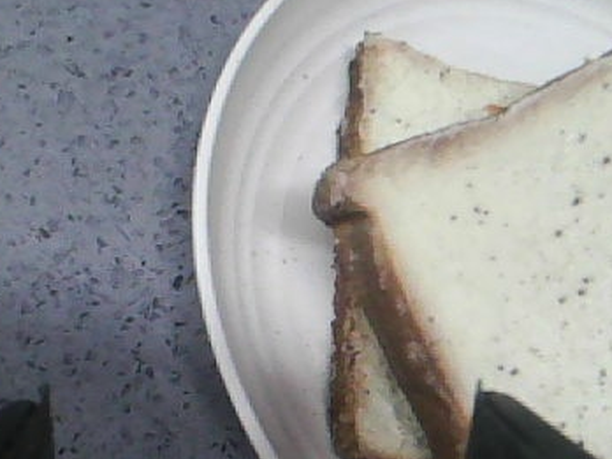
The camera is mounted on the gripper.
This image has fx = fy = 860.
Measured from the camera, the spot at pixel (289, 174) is 22.0 cm away.
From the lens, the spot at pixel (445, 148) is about 18.0 cm away.
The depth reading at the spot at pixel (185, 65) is 22.6 cm.
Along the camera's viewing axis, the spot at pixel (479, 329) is 17.7 cm out.
